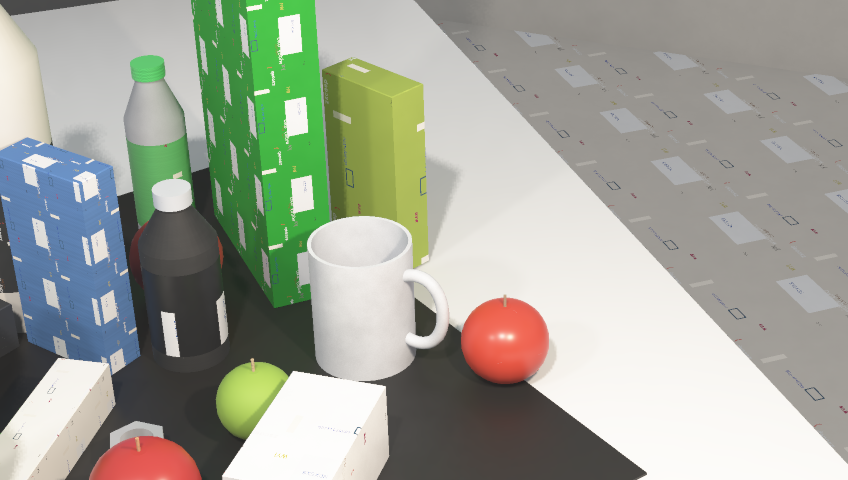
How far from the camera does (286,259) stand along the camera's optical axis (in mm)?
1302

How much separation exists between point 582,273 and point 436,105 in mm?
379

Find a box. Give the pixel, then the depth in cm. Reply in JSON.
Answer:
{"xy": [377, 147], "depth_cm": 131.2}

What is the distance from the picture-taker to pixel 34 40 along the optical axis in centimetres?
186.4

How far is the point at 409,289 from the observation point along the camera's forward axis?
121.1 centimetres

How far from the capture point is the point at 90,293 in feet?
3.945

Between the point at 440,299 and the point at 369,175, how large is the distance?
0.619 ft

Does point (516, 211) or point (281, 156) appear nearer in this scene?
point (281, 156)

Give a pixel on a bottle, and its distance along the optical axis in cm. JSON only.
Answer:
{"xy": [154, 134], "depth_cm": 136.4}

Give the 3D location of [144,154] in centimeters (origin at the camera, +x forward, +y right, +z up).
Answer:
(137.4, -24.9, 7.6)

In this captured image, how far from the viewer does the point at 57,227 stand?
3.904 ft

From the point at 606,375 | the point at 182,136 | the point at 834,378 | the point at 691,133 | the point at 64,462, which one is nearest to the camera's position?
the point at 64,462

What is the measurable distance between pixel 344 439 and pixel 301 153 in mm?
297

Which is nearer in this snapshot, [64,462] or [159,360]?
[64,462]

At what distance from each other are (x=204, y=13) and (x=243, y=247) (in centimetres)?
21.1

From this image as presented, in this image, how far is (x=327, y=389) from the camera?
43.48 inches

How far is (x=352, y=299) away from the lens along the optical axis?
1186mm

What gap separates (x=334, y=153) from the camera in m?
1.360

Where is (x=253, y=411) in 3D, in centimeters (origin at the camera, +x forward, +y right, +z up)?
(112.7, -12.5, -12.5)
